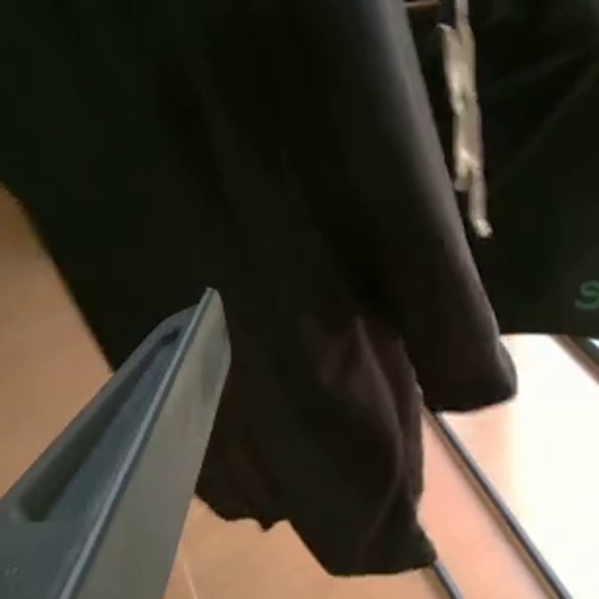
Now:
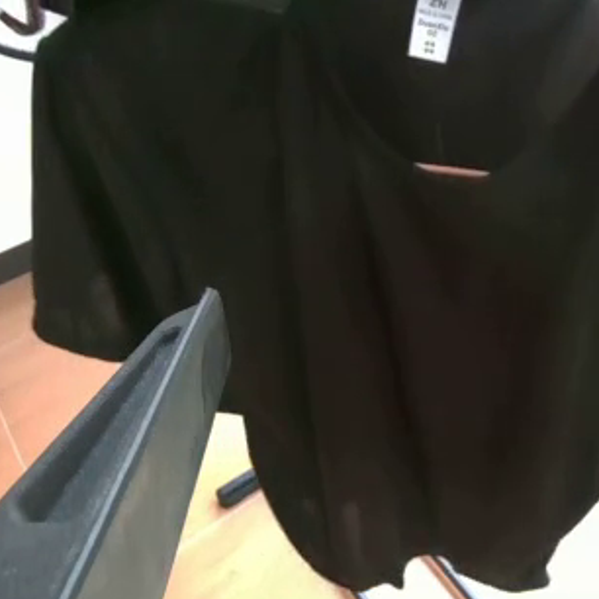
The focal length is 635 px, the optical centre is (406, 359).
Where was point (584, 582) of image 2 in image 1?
out of view
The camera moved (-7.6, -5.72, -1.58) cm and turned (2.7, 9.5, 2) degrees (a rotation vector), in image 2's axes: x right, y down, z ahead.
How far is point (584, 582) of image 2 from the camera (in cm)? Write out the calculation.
In image 1: out of view, so can't triangulate
Depth ≈ 119.1 cm
